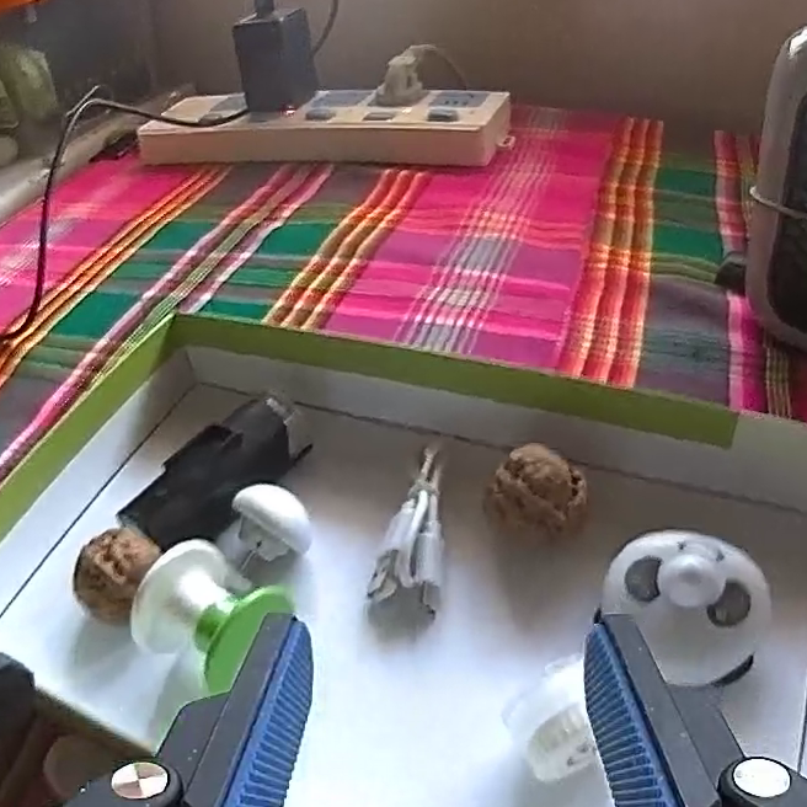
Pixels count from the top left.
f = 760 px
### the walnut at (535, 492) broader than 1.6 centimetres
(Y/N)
Y

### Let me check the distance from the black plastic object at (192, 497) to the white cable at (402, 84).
Estimated: 34.3 centimetres.

